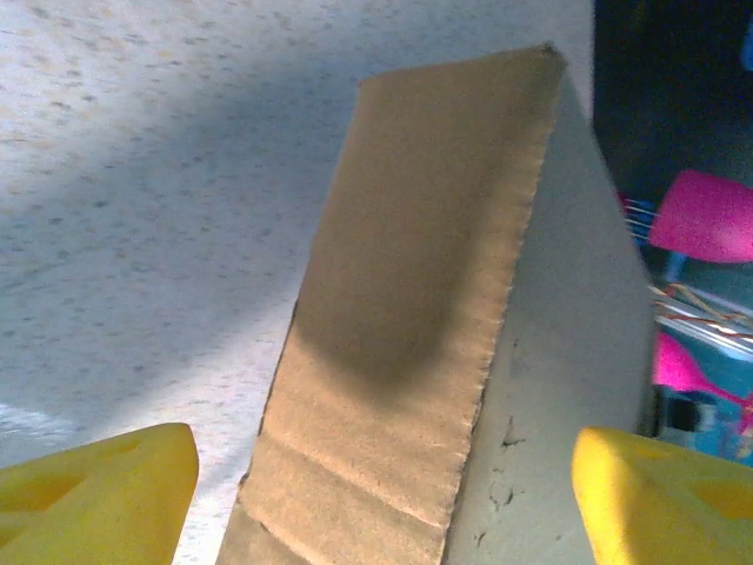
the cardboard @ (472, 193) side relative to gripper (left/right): right
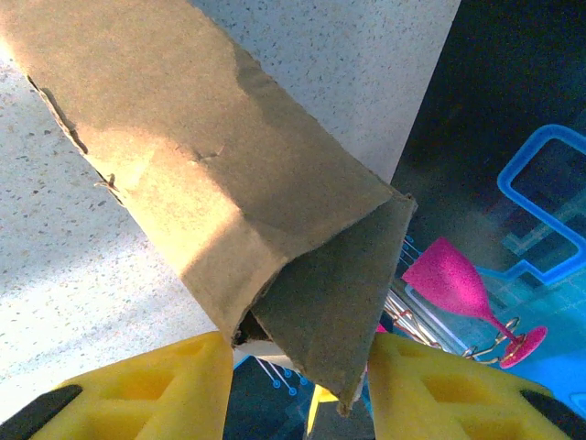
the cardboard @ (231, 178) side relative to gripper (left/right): left
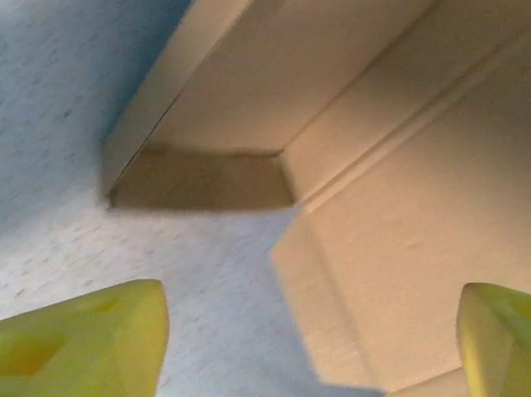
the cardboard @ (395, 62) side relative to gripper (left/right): right
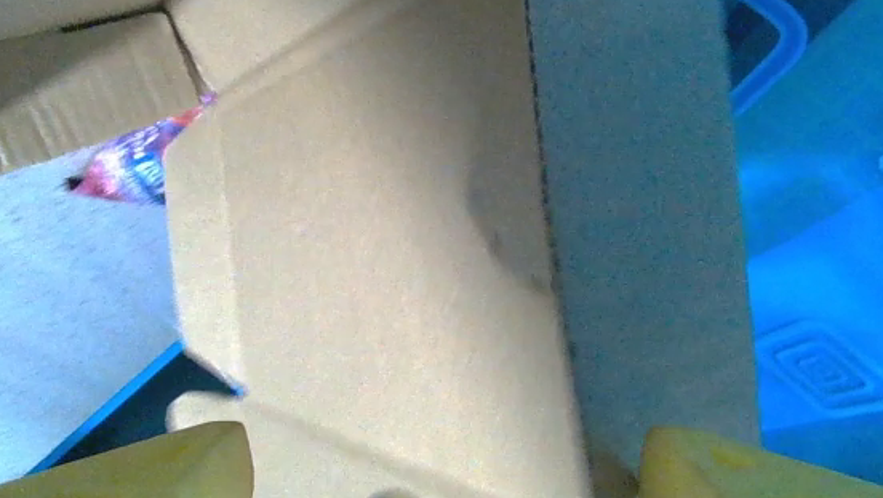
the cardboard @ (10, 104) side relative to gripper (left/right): left
